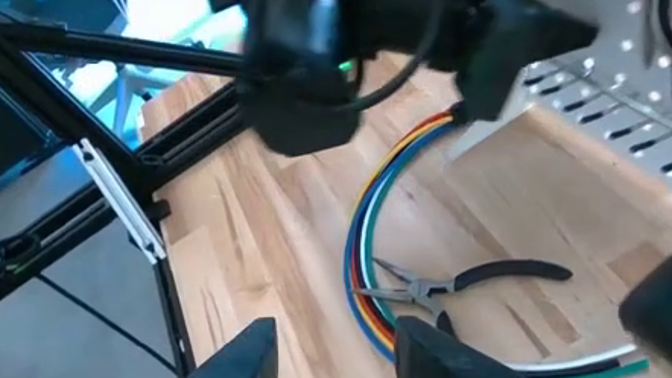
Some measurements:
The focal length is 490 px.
[request] The black-handled pliers at (504, 269), left of the hand or right of it?
[reply] right
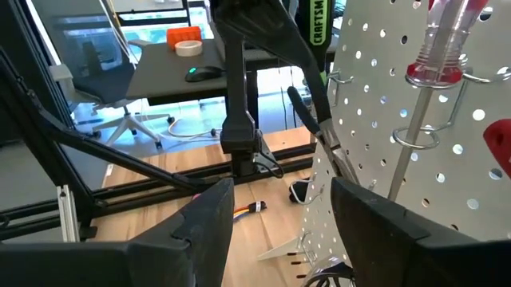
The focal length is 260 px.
[request] The red screwdriver at (443, 48), left of the hand or right of it?
[reply] right
